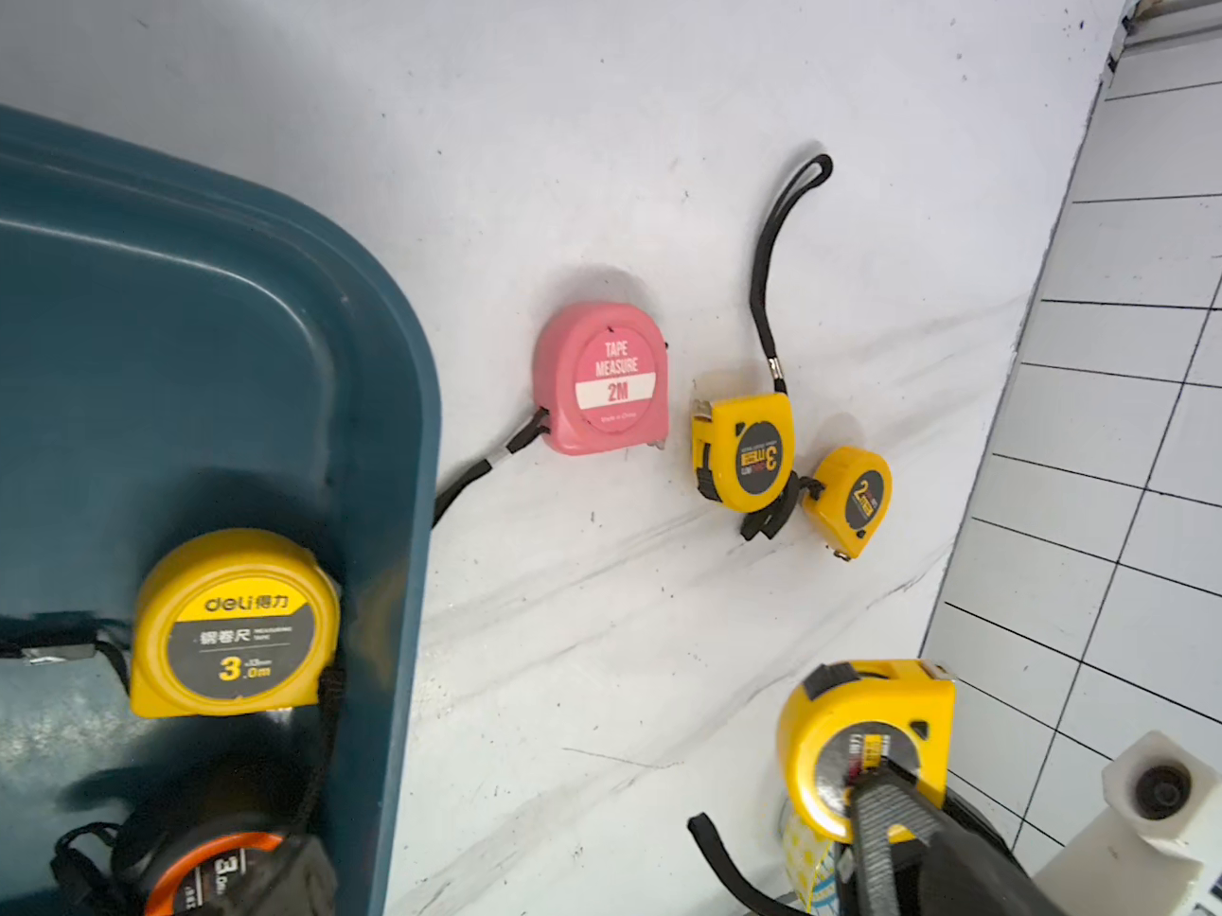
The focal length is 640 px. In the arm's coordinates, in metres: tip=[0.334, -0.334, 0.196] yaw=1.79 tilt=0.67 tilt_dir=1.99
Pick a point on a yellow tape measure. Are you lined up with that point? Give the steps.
Yellow tape measure: at (239, 611)
Going straight down, the gripper lands at: (299, 517)
Error right in the image ≈ -0.026 m
Error up in the image ≈ -0.015 m
Image right, in the arm's axes = (cos(yaw), sin(yaw)) = (cos(1.79), sin(1.79)) = (-0.217, 0.976)
Image up, in the arm's axes = (-sin(yaw), cos(yaw)) = (-0.976, -0.217)
Move = error right × image right + error up × image up = -0.026 × (-0.217, 0.976) + (-0.015) × (-0.976, -0.217) = (0.020, -0.022) m
Target = tip + move = (0.334, -0.334) + (0.020, -0.022) = (0.354, -0.356) m
Distance to move = √(0.020² + (-0.022)²) = 0.030 m
Lined up (within 0.02 m)? 0.030 ≥ 0.02, so no
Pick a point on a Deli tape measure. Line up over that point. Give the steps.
Deli tape measure: at (863, 714)
Going straight down, the gripper lands at: (299, 517)
Error right in the image ≈ 0.131 m
Error up in the image ≈ -0.054 m
Image right, in the arm's axes = (cos(yaw), sin(yaw)) = (cos(1.79), sin(1.79)) = (-0.217, 0.976)
Image up, in the arm's axes = (-sin(yaw), cos(yaw)) = (-0.976, -0.217)
Move = error right × image right + error up × image up = 0.131 × (-0.217, 0.976) + (-0.054) × (-0.976, -0.217) = (0.024, 0.140) m
Target = tip + move = (0.334, -0.334) + (0.024, 0.140) = (0.358, -0.194) m
Distance to move = √(0.024² + 0.140²) = 0.142 m
Lined up before the move (within 0.02 m)? 0.142 ≥ 0.02, so no
